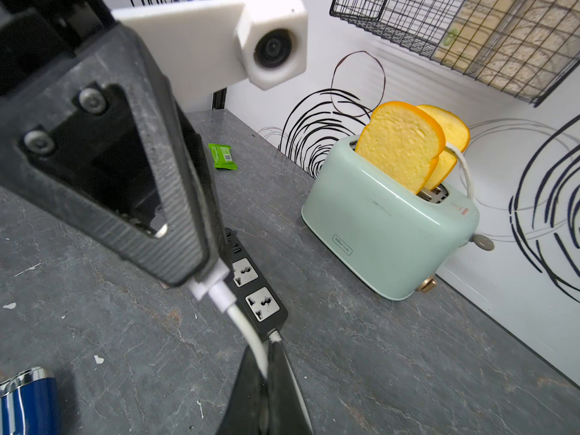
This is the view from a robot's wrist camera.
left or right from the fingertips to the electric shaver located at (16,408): left
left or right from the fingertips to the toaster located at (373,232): right
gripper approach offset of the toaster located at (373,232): 24.8 cm
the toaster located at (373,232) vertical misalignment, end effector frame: down by 9.2 cm
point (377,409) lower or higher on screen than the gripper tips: lower
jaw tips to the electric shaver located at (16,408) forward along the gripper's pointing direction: 4.4 cm
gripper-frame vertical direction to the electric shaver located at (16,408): down
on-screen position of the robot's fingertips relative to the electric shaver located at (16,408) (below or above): above
